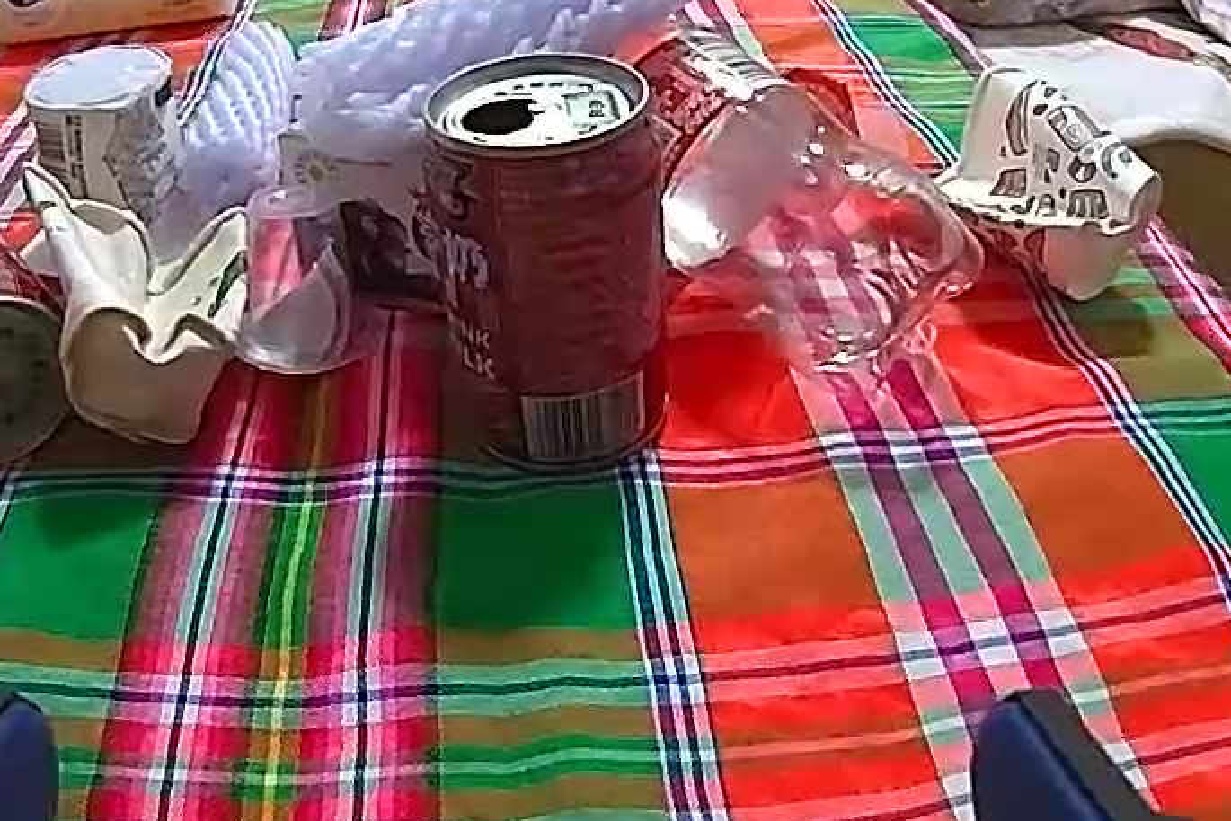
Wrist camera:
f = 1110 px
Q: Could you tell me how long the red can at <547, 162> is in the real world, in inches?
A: 3.7 in
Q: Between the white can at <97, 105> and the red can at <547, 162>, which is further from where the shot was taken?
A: the white can
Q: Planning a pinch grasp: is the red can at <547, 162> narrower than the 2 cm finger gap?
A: no
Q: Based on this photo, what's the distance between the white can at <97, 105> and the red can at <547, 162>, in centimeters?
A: 15.8 cm
